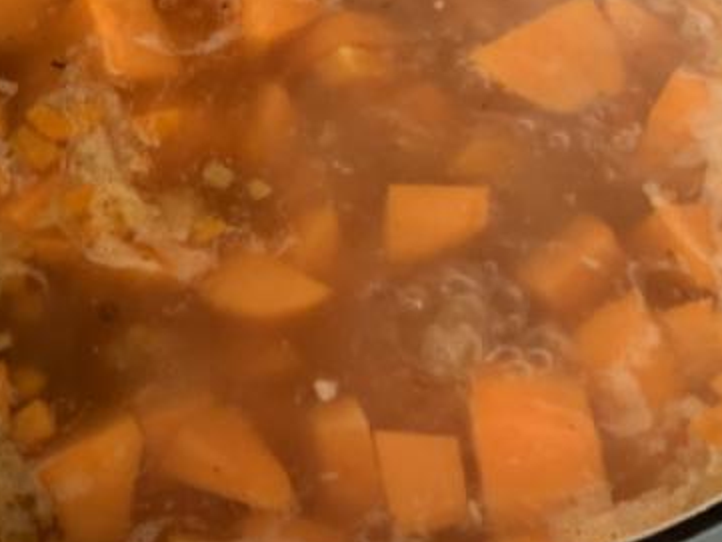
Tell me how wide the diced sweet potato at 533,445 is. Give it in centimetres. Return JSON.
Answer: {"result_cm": 2.8}
